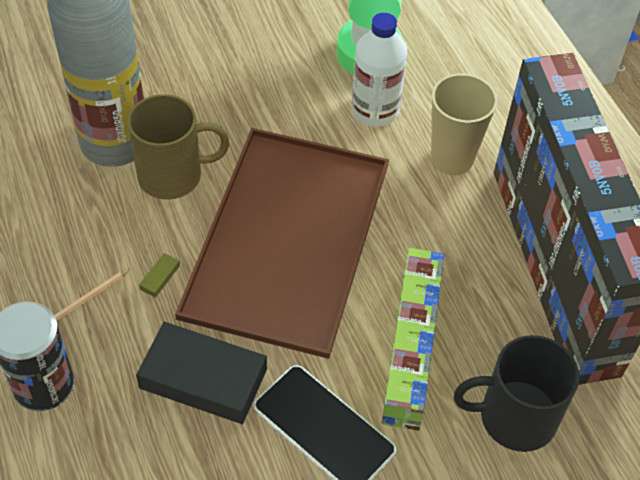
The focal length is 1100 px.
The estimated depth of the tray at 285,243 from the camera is 1.30 metres.
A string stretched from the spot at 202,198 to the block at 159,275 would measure 0.13 metres.
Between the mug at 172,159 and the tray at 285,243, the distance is 0.16 metres.
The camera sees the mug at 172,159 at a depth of 1.27 metres.
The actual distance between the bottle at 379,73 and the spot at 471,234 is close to 0.22 metres.
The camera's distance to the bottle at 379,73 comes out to 1.33 metres.
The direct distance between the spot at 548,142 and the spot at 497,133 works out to 0.25 metres.
